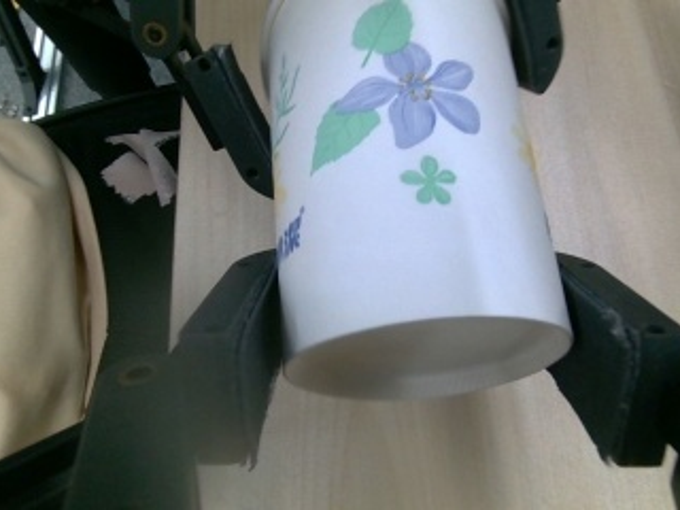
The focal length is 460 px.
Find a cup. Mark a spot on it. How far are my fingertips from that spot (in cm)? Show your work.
Where the fingertips would meet: pixel (405, 281), depth ≈ 11.2 cm
Cup: pixel (423, 309), depth ≈ 6.0 cm
Ahead = object depth - fingertip depth = 6.0 - 11.2 = -5.2 cm
Right of the fingertips ≈ -0.2 cm
Down from the fingertips ≈ 0.1 cm
Distance = √(ahead² + right² + down²) = √((-5.2)² + (-0.2)² + 0.1²) = 5.2 cm
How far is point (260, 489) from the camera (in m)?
0.152
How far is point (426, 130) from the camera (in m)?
0.067
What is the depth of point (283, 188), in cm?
7.6
